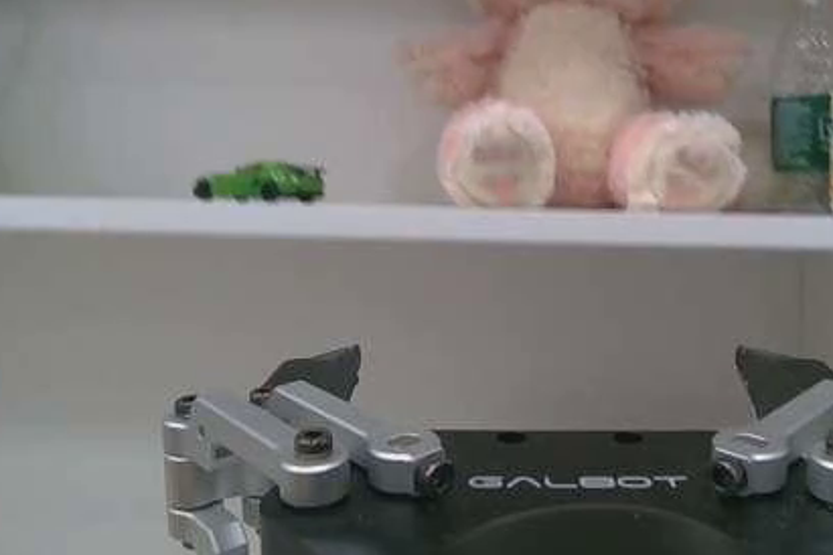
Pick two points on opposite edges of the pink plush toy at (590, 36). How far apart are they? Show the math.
True size ≈ 20.0 cm
Opposite edges: (461, 34), (741, 39)
Size in pixels = sqrt((741 - 461)^2 + (39 - 34)^2) = 280 px
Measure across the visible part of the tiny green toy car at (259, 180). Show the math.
True size ≈ 7.7 cm
Opposite edges: (197, 180), (323, 182)
Size in pixels = sqrt((323 - 197)^2 + (182 - 180)^2) = 126 px
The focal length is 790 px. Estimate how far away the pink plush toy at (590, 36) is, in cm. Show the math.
Distance = focal length * true size / size in pixels = 790 * 20.0 / 280 = 56.4 cm
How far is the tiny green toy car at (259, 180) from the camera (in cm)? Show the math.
Distance = focal length * true size / size in pixels = 790 * 7.7 / 126 = 48.3 cm
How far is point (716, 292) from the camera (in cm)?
68.1
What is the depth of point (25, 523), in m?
0.672
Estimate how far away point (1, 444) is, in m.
0.674
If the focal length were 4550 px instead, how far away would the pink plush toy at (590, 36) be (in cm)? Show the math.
Distance = focal length * true size / size in pixels = 4550 * 20.0 / 280 = 325.0 cm
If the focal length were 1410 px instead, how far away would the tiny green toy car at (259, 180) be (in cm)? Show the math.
Distance = focal length * true size / size in pixels = 1410 * 7.7 / 126 = 86.2 cm
